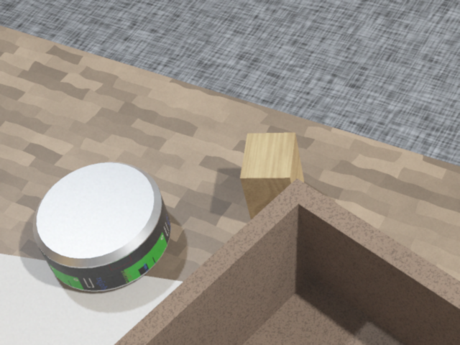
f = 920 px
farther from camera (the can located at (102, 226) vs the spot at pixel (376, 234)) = can located at (102, 226)
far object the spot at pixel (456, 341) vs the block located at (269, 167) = block located at (269, 167)
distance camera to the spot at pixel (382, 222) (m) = 0.58
